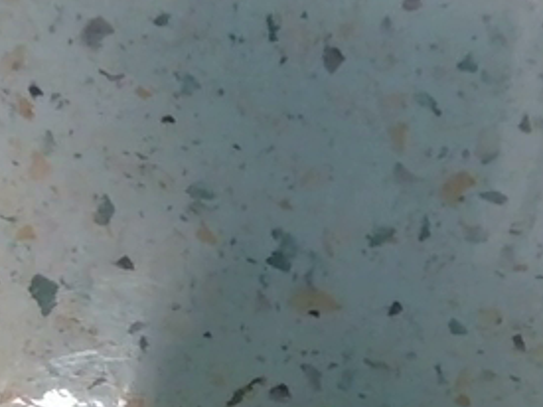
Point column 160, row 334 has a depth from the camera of 8.6 cm.
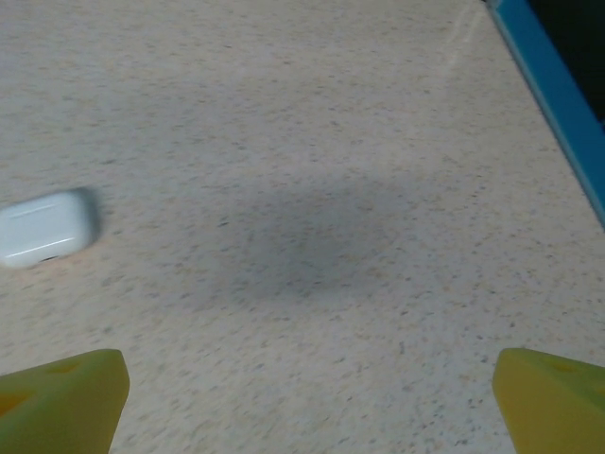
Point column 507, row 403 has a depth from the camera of 8.9 cm.
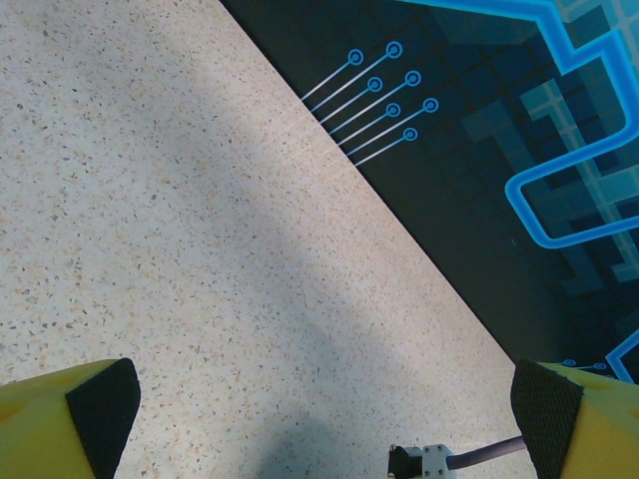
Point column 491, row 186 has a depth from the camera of 48.3 cm.
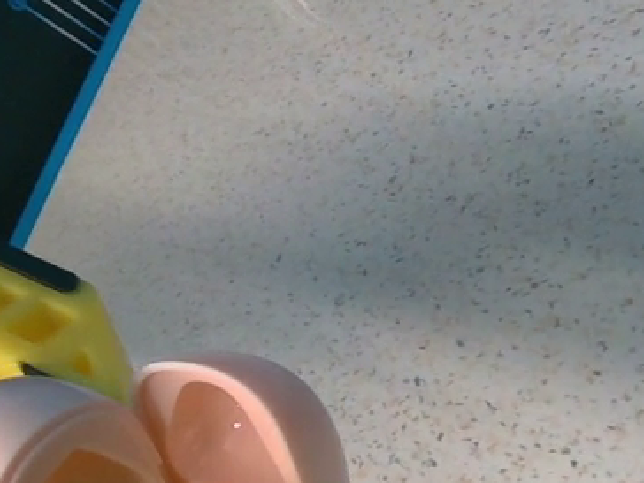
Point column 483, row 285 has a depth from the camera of 31.0 cm.
